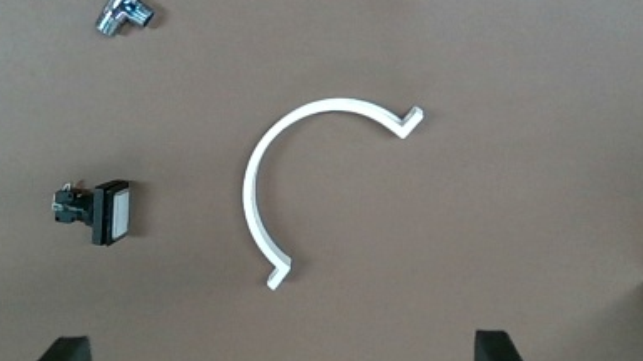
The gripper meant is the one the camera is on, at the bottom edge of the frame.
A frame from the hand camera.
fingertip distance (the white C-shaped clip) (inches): 15.2
